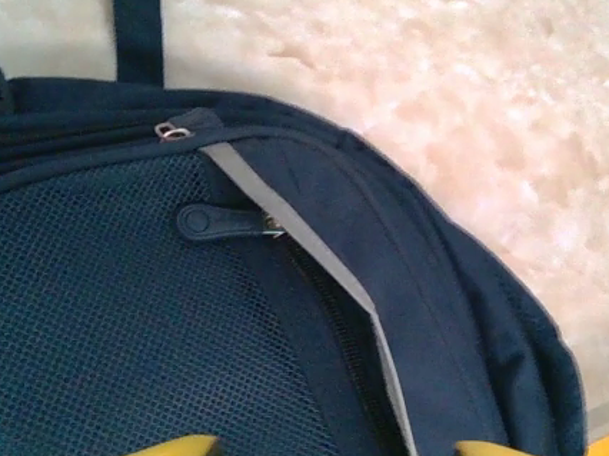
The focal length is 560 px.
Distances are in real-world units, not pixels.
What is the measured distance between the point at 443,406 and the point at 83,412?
0.121 metres

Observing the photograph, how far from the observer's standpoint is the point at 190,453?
0.268ft

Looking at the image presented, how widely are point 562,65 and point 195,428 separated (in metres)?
0.402

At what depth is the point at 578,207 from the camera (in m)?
0.398

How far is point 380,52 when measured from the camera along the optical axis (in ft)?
1.204

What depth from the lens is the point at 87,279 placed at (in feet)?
0.558

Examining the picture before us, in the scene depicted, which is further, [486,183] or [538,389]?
[486,183]

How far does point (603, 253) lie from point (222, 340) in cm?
33.0

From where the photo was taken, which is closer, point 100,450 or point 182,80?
point 100,450

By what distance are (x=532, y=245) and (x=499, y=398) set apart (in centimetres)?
15.7

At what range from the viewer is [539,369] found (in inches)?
10.74

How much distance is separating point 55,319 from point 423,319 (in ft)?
0.405

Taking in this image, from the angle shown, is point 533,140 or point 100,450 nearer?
point 100,450

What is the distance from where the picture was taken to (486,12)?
0.416 m

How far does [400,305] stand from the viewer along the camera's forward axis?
0.658 feet

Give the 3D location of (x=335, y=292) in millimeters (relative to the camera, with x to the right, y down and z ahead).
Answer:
(11, 22, 194)

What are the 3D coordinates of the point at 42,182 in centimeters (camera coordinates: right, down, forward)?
(-8.1, -1.4, 17.9)

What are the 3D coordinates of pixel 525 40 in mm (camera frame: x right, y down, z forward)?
(167, -141, 424)

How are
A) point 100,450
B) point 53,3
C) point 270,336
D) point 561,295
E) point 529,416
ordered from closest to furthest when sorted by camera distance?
point 100,450, point 270,336, point 529,416, point 53,3, point 561,295

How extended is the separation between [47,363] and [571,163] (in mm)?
376

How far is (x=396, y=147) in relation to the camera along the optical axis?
0.351m

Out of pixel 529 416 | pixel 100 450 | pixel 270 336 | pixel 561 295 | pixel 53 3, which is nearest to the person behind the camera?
pixel 100 450

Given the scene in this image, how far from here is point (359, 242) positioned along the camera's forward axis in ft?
0.658
